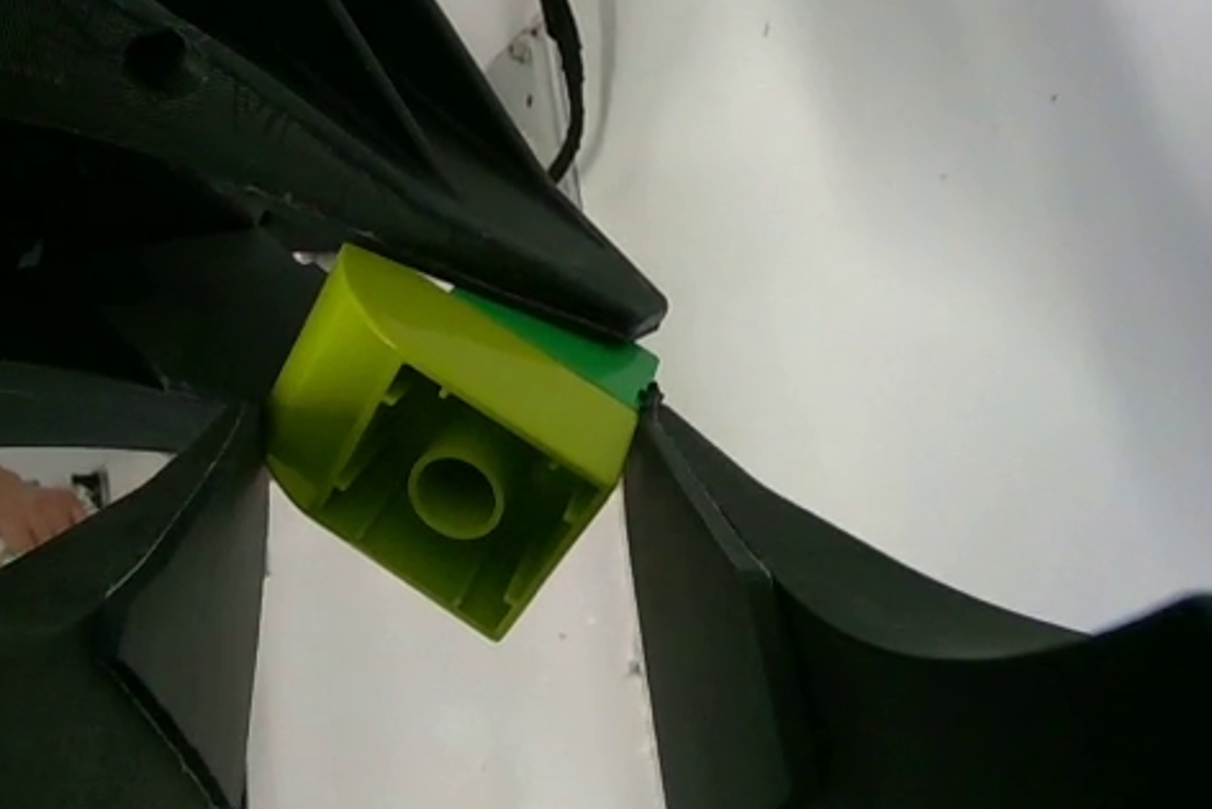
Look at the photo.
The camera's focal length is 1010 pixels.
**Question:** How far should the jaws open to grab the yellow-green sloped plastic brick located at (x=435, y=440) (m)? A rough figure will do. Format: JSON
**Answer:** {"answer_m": 0.04}

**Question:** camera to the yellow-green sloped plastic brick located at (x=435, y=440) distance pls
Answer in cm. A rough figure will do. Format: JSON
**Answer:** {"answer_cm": 13}

